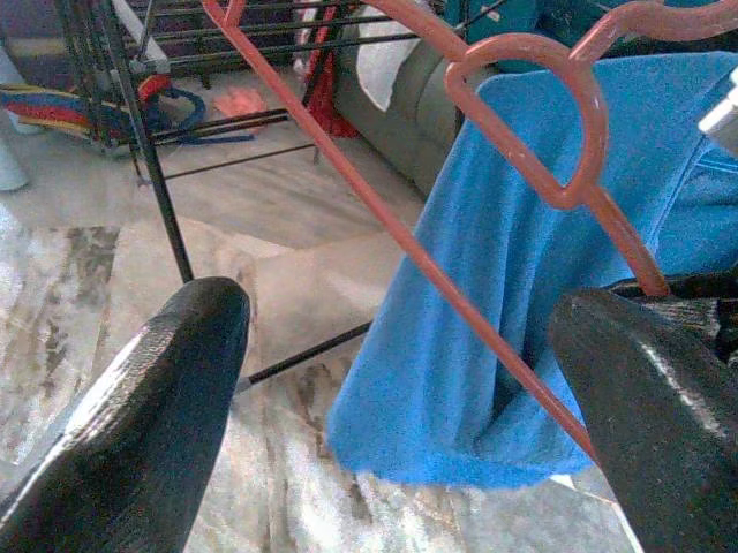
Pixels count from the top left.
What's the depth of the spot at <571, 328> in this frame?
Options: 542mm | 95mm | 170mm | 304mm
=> 95mm
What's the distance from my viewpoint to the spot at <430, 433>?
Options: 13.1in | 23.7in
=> 23.7in
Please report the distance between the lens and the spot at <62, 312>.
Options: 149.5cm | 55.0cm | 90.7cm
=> 90.7cm
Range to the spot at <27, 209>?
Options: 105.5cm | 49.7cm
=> 105.5cm
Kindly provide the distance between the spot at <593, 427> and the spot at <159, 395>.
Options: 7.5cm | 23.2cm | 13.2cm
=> 7.5cm
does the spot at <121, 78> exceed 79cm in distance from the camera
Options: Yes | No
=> No
